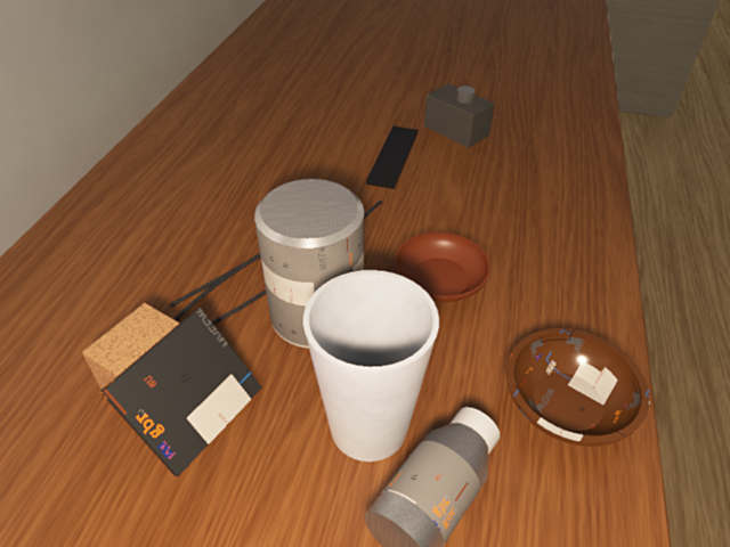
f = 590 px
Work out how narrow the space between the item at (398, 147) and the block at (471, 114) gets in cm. 1.7
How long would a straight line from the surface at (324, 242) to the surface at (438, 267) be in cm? 16.1
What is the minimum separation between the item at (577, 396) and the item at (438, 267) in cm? 5.9
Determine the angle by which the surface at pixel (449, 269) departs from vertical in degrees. 90
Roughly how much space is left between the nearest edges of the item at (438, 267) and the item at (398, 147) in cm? 9.8
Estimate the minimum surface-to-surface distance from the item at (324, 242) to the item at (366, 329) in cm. 3.5
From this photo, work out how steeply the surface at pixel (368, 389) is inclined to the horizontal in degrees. 84
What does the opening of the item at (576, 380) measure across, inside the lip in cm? 8.4
